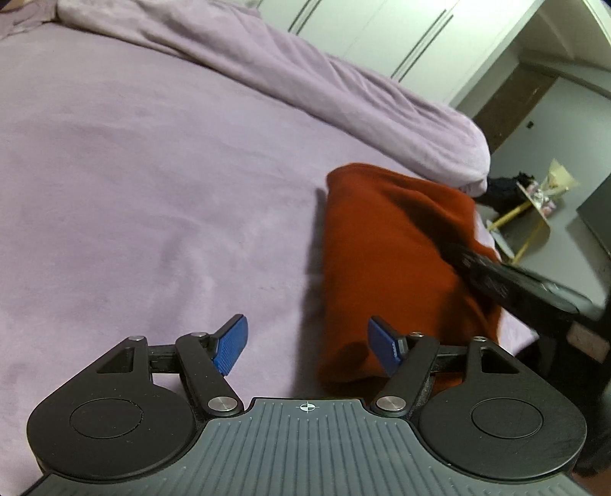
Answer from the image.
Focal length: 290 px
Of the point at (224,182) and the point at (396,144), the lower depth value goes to the point at (224,182).
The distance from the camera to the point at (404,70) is 164.1 cm.
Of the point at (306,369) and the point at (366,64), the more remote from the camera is the point at (366,64).
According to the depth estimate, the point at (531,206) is 178.5 cm from the camera.
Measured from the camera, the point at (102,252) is 17.7 cm away.
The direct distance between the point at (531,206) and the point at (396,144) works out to 197.6 cm.
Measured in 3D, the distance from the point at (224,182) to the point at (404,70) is 196.5 cm.
